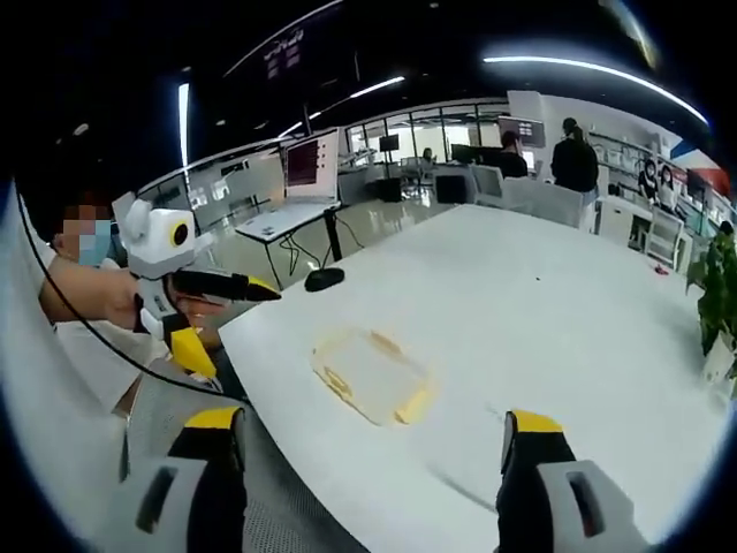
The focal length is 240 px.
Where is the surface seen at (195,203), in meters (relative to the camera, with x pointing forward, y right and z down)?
(4.031, -3.820, -1.983)

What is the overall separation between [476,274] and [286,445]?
1.674 ft

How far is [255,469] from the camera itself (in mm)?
202

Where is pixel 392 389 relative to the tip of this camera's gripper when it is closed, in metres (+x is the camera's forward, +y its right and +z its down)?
(0.185, 0.019, 0.076)

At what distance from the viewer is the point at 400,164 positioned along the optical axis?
4961 mm

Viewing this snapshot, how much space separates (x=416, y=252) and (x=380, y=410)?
48.4 centimetres

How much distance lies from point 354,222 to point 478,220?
120.17 inches

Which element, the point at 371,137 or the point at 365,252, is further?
the point at 371,137

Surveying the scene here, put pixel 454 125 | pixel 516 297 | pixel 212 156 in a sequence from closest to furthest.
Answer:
pixel 516 297
pixel 212 156
pixel 454 125

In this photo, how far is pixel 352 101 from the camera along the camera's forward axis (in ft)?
14.724

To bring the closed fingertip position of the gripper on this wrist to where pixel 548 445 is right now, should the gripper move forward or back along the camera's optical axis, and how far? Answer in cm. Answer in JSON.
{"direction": "back", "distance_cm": 7.0}

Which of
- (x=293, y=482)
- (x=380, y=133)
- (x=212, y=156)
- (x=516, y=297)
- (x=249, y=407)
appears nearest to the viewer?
(x=293, y=482)

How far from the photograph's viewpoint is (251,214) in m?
4.917

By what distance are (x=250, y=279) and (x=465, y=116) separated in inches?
236.26

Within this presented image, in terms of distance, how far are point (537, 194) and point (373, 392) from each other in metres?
1.270

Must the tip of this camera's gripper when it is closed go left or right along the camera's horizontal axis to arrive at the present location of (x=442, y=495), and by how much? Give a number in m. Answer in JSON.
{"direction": "right", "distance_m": 0.065}

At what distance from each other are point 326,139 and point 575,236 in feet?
3.149

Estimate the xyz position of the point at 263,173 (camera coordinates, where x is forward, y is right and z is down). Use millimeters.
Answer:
(4793, -2498, -2826)

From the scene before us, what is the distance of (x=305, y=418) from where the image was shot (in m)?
0.287

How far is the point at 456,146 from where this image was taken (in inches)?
159.90

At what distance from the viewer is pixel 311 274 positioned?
576 millimetres

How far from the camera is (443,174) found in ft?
12.985

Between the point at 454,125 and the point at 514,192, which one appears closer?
the point at 514,192

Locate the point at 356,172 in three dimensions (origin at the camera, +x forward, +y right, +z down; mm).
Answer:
(4600, -277, -2532)

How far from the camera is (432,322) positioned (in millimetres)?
418

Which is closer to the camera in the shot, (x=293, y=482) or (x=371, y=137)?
(x=293, y=482)

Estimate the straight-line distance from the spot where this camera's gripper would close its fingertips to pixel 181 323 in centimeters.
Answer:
17.3
